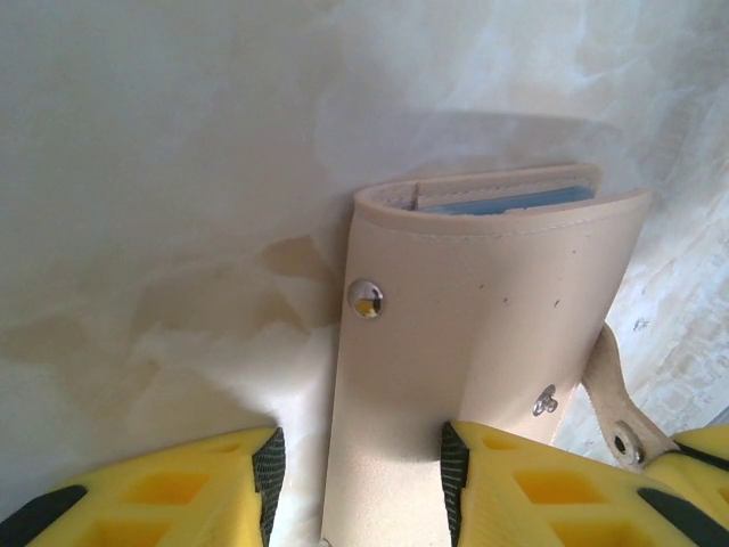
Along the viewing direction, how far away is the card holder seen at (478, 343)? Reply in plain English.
From the viewpoint of this photo, the card holder seen at (478, 343) is 8.2 cm away.
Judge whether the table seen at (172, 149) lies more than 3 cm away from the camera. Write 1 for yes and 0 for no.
1
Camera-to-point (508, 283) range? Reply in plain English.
In camera coordinates, point (508, 283) has a depth of 7.7 cm.
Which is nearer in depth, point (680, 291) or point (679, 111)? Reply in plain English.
Of point (680, 291) and point (679, 111), the camera is closer to point (679, 111).
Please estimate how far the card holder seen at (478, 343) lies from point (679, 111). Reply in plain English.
The actual distance between the card holder seen at (478, 343) and point (679, 111) is close to 10.1 cm.
